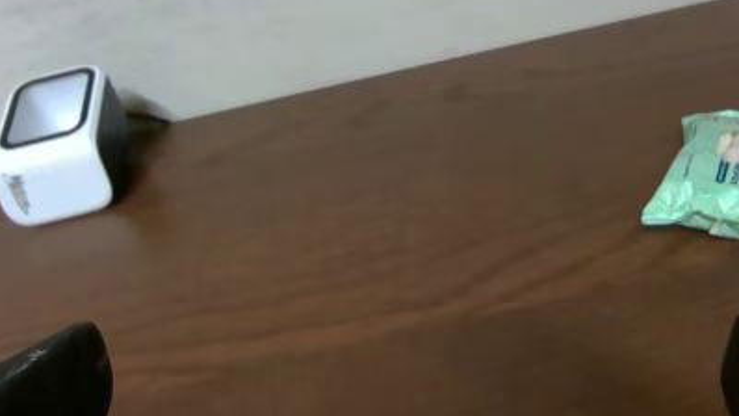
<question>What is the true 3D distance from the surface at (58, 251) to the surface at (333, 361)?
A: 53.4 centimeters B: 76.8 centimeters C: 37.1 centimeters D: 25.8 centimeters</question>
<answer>D</answer>
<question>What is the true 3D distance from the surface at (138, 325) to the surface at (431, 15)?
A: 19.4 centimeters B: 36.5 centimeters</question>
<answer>B</answer>
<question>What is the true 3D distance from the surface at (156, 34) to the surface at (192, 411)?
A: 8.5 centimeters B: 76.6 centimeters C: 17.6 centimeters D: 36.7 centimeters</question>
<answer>D</answer>
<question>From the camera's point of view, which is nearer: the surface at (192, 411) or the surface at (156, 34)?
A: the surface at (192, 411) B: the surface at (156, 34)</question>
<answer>A</answer>
